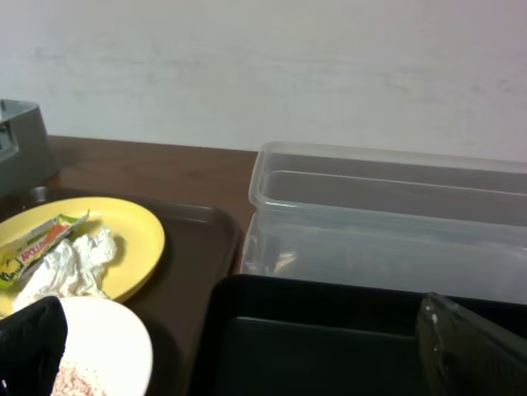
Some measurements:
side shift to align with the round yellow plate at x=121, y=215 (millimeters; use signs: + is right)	-131
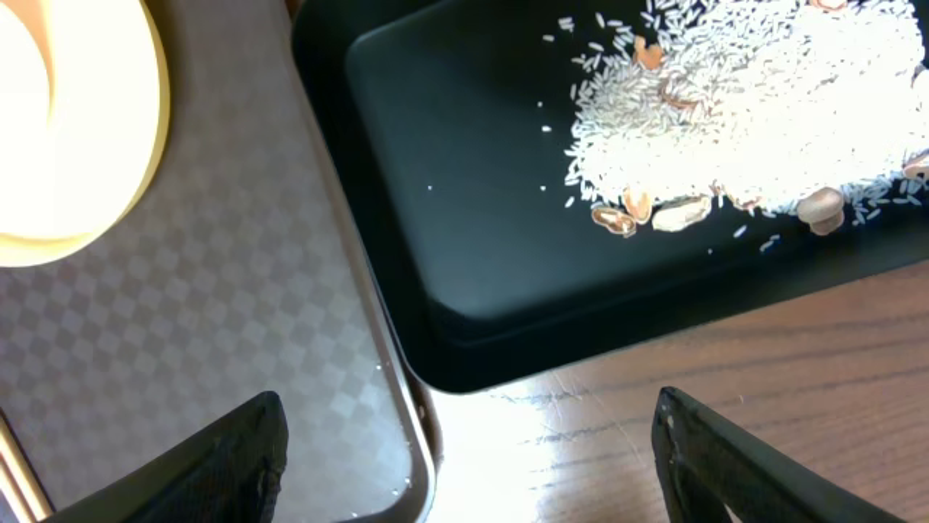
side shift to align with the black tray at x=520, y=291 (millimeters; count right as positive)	+30
